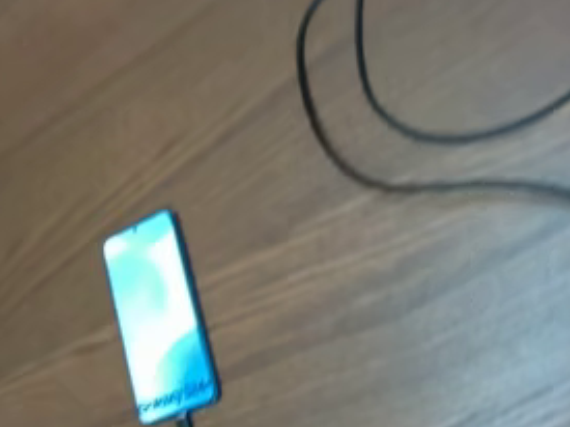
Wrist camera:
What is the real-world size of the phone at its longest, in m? 0.158 metres
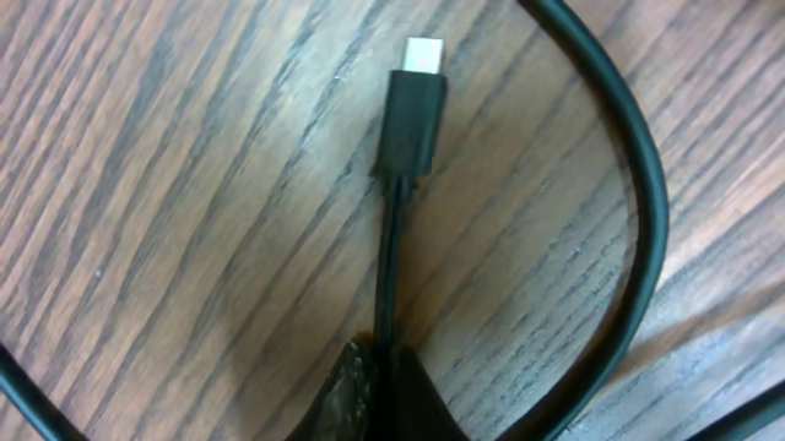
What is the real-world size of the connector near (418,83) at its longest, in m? 0.030 metres
